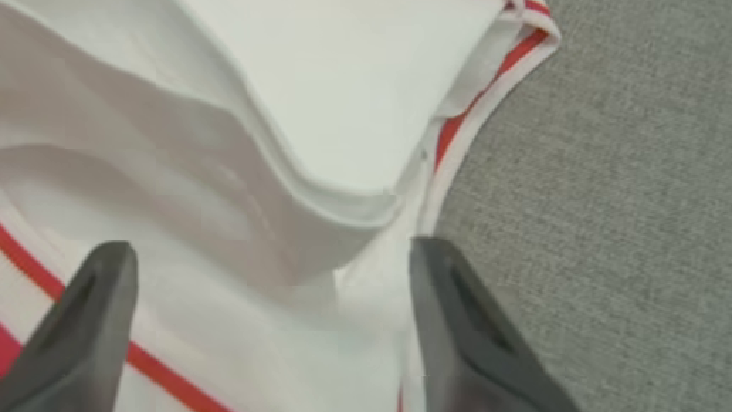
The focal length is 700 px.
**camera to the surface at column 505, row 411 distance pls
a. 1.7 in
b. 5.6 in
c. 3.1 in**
c.

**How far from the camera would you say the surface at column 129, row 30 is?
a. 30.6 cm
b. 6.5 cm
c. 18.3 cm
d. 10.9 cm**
d.

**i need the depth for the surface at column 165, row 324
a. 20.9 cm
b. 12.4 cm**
b.

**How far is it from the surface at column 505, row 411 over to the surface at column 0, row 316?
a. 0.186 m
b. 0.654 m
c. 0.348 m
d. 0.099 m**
d.

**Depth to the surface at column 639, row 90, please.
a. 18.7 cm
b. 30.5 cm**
a.

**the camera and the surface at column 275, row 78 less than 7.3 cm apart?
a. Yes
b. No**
b.

